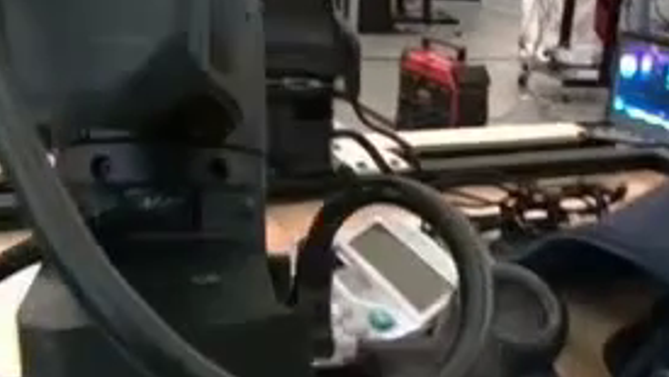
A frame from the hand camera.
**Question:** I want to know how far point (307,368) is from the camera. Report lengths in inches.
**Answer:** It's 6.5 in away.

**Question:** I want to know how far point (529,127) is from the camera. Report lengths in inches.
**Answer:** It's 33.7 in away.

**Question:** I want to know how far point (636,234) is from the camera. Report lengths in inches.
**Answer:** It's 13.9 in away.

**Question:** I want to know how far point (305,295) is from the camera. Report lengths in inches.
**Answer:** It's 7.4 in away.

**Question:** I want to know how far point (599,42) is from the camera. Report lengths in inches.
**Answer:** It's 168.3 in away.

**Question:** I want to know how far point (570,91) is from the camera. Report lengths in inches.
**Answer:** It's 165.2 in away.

